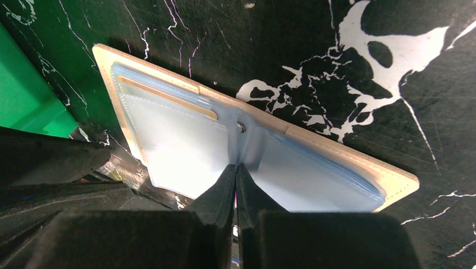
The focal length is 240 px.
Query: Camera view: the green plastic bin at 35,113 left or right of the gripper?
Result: Left
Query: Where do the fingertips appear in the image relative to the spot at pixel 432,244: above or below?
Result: Above
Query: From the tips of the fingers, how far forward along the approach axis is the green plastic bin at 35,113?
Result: Roughly 4.4 cm
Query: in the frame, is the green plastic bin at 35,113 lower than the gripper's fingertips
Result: No
